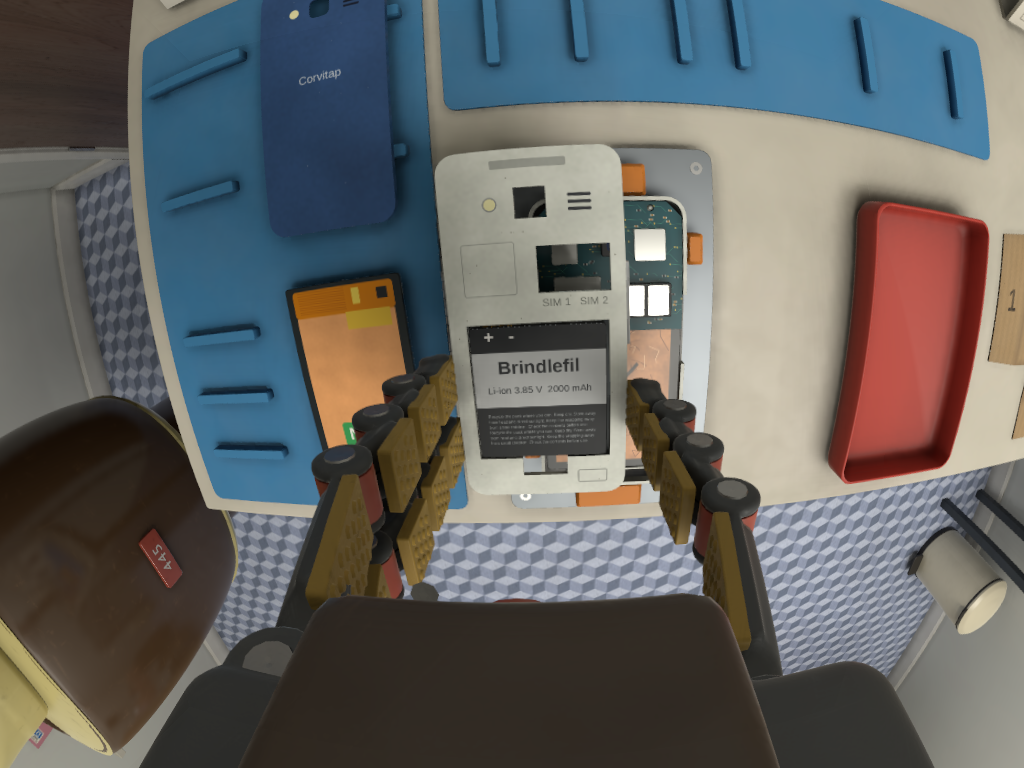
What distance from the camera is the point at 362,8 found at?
0.553 ft

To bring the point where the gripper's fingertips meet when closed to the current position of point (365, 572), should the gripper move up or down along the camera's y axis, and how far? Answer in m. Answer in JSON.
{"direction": "down", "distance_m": 0.025}

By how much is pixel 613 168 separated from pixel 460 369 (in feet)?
0.301

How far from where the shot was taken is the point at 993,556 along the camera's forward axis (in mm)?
893

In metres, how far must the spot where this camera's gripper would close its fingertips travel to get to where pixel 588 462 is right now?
0.033

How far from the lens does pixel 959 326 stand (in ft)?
0.673

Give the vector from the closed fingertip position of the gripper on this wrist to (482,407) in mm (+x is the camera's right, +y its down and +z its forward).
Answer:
(-22, -6, 16)

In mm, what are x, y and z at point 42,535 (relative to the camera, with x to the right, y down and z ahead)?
(-417, 134, 261)

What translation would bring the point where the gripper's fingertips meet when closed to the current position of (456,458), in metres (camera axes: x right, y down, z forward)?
(-0.031, 0.013, 0.007)

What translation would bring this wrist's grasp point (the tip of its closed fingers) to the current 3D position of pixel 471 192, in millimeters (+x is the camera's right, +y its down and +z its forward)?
(-25, -81, -12)

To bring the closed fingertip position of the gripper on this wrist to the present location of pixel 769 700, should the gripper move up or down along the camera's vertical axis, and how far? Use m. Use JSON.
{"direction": "down", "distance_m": 0.019}

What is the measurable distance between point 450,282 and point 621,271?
61 millimetres

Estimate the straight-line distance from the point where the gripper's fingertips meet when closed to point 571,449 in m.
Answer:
0.026

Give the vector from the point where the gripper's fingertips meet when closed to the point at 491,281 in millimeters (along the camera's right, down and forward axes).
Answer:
(-18, -51, -2)

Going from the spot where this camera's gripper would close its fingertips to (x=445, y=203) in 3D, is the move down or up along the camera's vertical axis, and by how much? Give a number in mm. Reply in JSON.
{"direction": "up", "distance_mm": 78}

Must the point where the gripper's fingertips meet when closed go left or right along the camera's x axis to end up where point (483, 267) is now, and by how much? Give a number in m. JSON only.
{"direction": "left", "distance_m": 0.021}

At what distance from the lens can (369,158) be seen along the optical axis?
0.196m

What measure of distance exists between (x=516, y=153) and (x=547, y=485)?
0.129 meters

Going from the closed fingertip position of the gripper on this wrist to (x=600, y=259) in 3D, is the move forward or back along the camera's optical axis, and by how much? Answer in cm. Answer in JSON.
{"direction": "forward", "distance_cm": 2.9}

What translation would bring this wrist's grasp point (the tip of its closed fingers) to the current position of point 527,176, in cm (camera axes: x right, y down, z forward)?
(-0.5, -8.6, -1.5)
